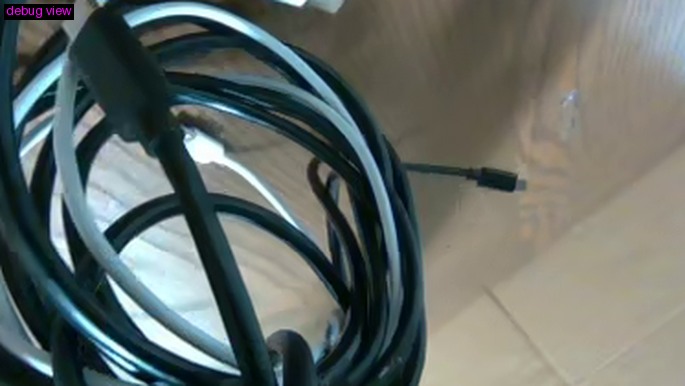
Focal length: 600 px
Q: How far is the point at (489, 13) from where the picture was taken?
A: around 251 mm
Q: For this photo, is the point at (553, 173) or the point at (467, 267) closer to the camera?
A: the point at (553, 173)
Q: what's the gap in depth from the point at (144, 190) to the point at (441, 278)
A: around 439 mm
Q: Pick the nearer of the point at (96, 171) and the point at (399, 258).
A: the point at (399, 258)
